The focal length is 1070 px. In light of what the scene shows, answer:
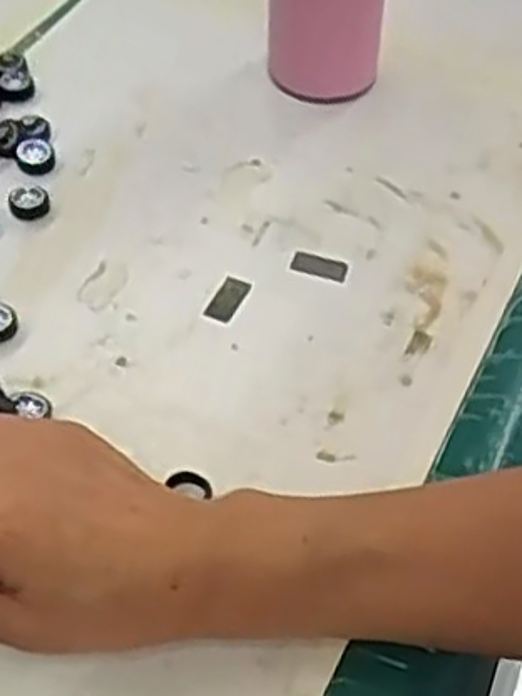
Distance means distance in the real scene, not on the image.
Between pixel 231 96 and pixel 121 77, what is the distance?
0.063 metres

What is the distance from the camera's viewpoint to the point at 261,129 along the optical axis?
60.8 cm

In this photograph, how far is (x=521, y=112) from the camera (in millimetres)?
623

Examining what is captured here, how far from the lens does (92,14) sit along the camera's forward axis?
679 mm

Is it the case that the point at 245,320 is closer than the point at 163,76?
Yes

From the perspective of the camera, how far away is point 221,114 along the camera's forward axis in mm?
618

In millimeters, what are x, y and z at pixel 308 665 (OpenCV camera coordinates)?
(18, 121, 399)

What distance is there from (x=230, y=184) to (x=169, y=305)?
0.091 m

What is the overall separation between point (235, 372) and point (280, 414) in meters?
0.033

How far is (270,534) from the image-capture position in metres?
0.389

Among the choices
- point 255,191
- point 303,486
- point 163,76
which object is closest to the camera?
point 303,486

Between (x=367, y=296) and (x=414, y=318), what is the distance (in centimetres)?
2.6

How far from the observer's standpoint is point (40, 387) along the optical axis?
48.8cm

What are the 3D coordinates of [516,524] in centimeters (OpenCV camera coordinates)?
(8.9, 6.1, 36.4)

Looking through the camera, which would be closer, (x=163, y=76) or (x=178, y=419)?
(x=178, y=419)

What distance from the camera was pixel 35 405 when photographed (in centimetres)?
47.0

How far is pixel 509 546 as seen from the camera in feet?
1.197

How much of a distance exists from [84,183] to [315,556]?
0.276 metres

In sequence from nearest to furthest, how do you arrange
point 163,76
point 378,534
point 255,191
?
1. point 378,534
2. point 255,191
3. point 163,76

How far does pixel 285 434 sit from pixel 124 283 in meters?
0.117

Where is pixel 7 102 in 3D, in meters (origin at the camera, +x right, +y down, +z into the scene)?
(-0.137, -0.132, 0.613)

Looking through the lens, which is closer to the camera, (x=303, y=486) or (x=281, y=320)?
(x=303, y=486)

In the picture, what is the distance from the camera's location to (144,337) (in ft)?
1.669
